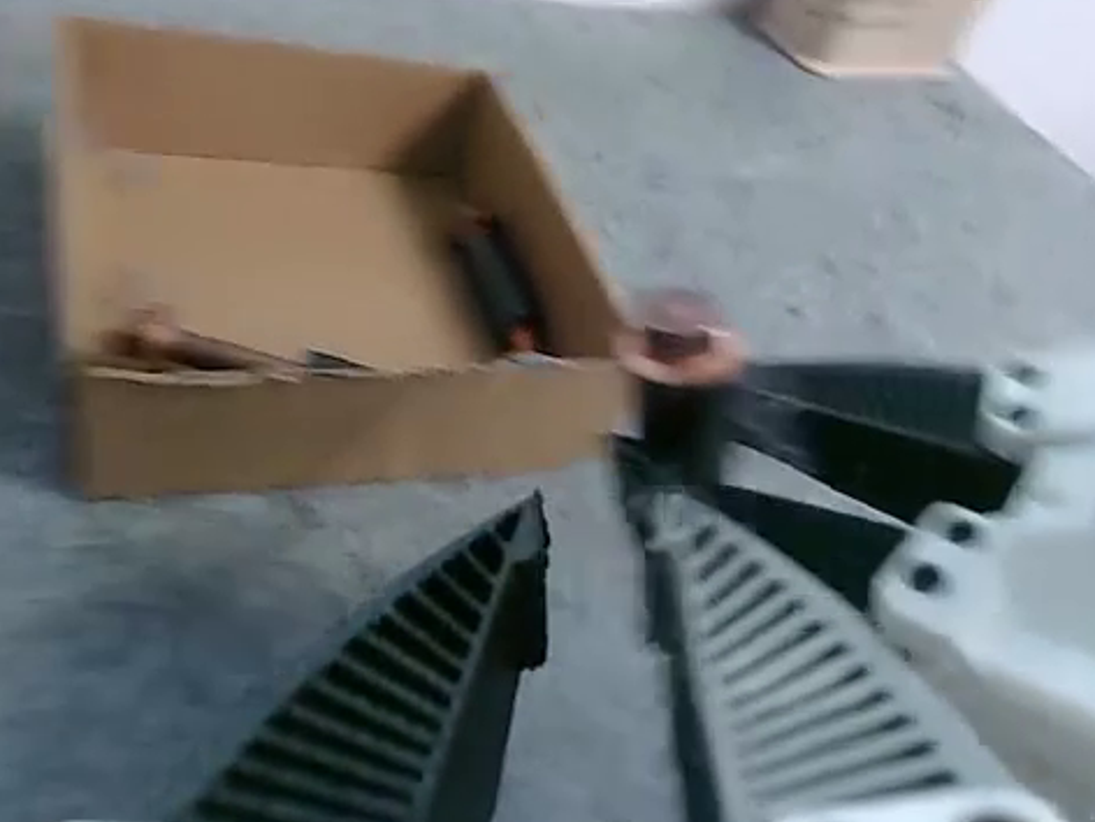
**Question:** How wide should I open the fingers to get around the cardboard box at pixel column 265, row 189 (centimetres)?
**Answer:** Around 15.7 centimetres

